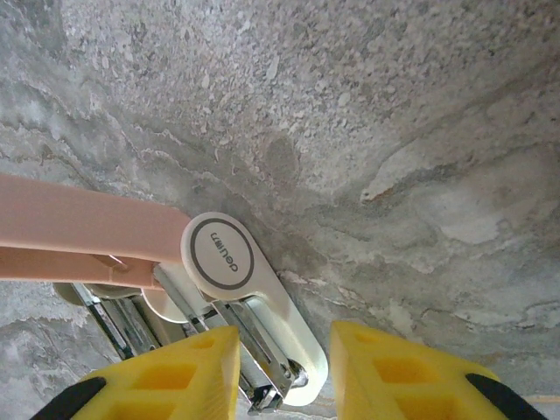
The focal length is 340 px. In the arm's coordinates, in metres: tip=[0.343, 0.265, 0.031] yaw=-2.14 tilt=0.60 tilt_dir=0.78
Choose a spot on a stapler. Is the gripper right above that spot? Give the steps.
Stapler: pixel (234, 263)
Going straight down, the gripper lands at: (302, 321)
Offset right in the picture ≈ -0.016 m
Offset up in the picture ≈ 0.019 m
Picture right, in the arm's axes = (cos(yaw), sin(yaw)) = (cos(-2.14), sin(-2.14)) = (-0.539, -0.842)
Picture up, in the arm's axes = (-sin(yaw), cos(yaw)) = (0.842, -0.539)
Move = offset right × picture right + offset up × picture up = -0.016 × (-0.539, -0.842) + 0.019 × (0.842, -0.539) = (0.025, 0.003) m
Target = tip + move = (0.343, 0.265) + (0.025, 0.003) = (0.368, 0.268) m
Length of the move = √(0.025² + 0.003²) = 0.025 m
Lined up (within 0.02 m)? 0.025 ≥ 0.02, so no
